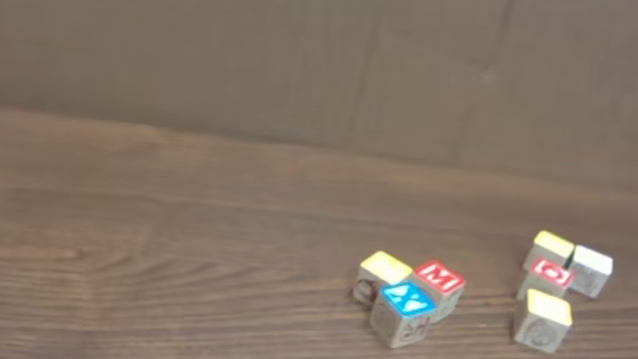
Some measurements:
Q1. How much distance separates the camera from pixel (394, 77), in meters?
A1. 0.624 meters

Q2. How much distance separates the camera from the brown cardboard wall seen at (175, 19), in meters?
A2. 0.571 meters

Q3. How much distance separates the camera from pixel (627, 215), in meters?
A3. 0.651 meters

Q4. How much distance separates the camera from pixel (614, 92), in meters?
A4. 0.670 meters

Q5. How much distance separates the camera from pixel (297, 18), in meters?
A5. 0.582 meters

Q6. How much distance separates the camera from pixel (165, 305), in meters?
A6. 0.341 meters

